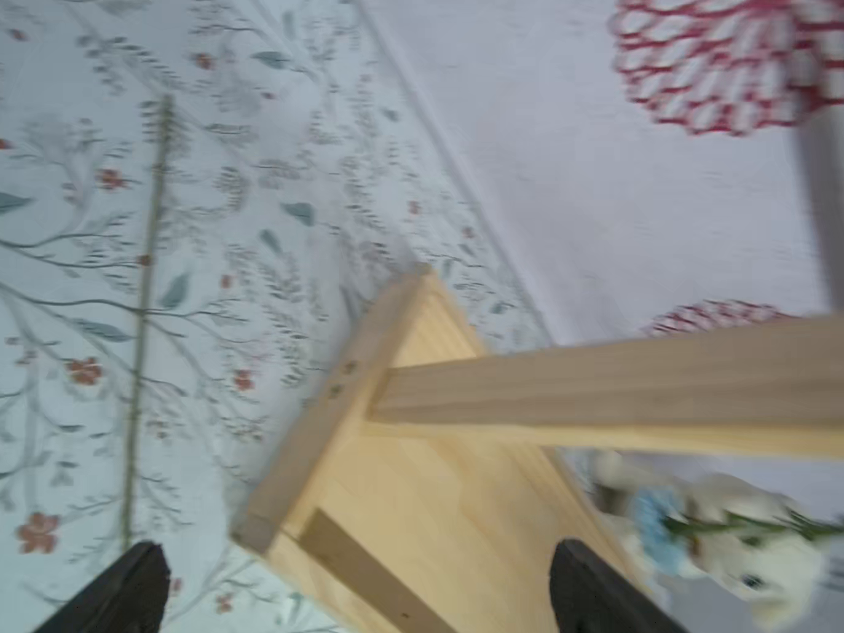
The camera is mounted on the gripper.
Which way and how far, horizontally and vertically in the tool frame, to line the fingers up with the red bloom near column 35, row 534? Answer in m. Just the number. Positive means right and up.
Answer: (-0.161, -0.085)
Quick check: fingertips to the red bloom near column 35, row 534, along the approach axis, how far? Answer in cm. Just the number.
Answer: 7.4
